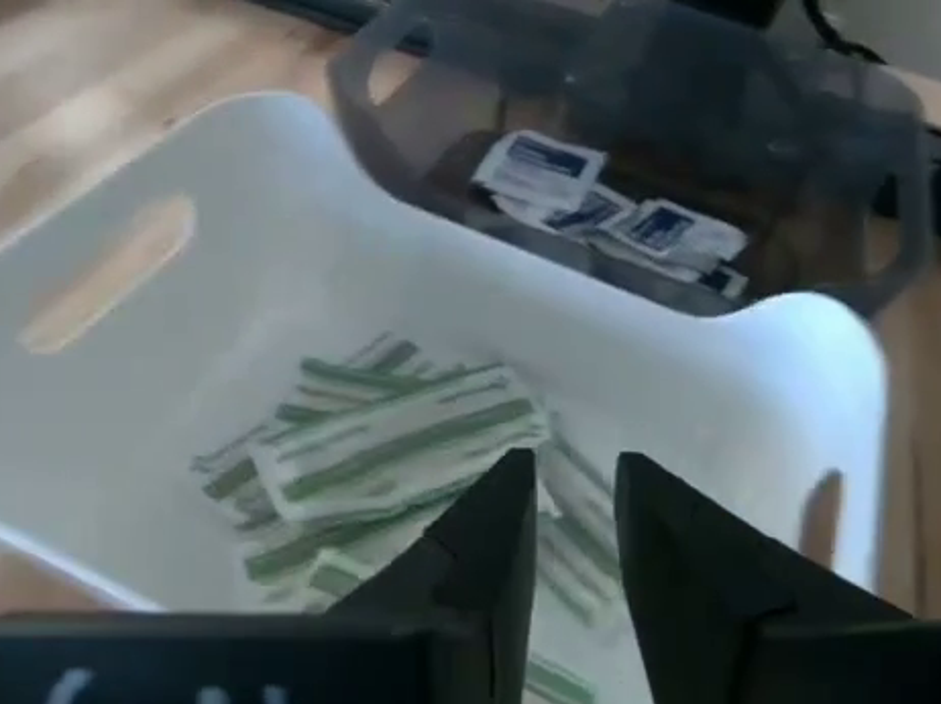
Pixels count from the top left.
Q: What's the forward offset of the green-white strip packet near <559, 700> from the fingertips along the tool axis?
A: 3.6 centimeters
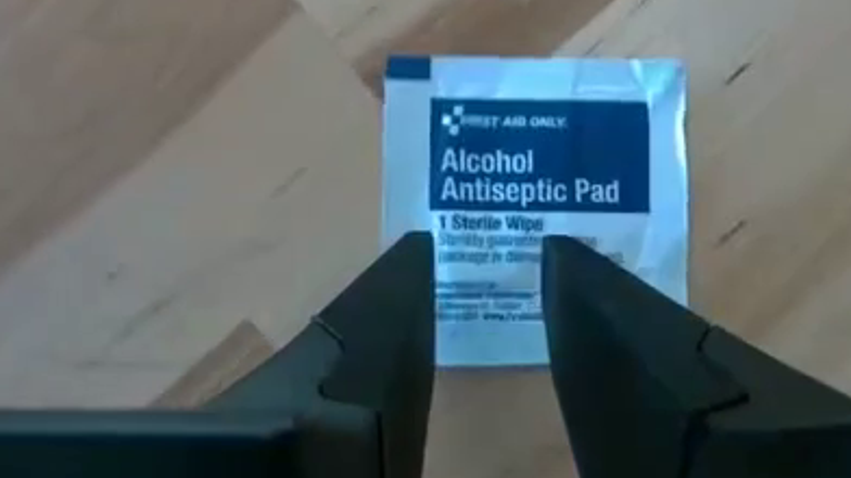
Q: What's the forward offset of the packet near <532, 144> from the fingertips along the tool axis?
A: 1.6 centimeters
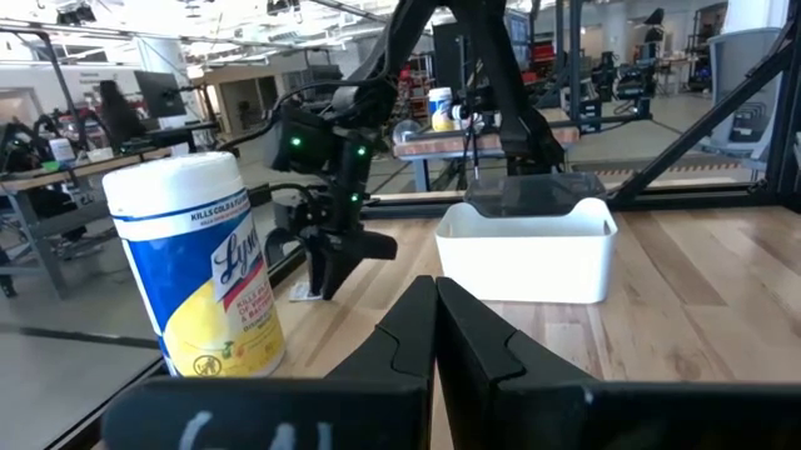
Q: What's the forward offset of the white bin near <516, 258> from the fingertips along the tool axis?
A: 29.7 centimeters
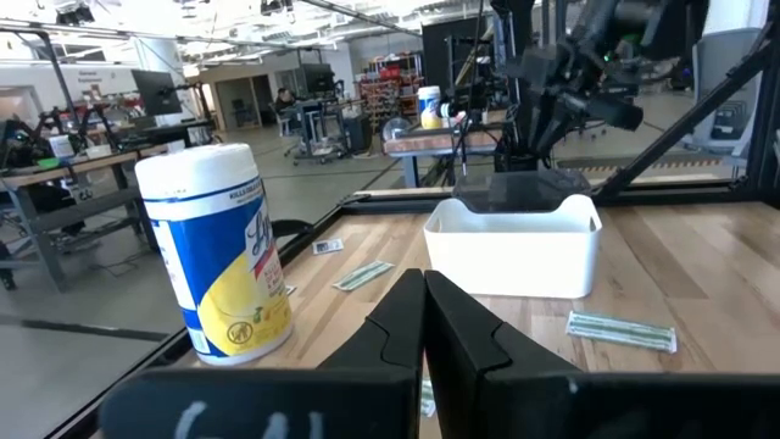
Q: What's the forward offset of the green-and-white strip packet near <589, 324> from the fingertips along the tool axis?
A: 23.1 centimeters
